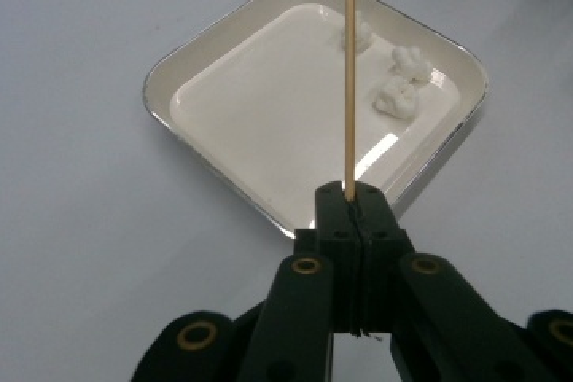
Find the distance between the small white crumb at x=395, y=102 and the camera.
Around 18.9 cm.
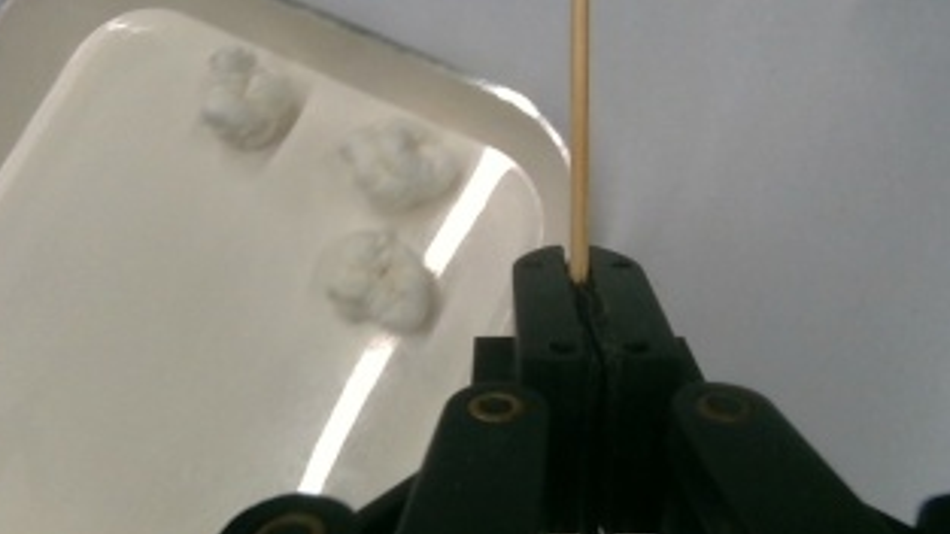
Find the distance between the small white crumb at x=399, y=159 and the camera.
Around 14.5 cm.
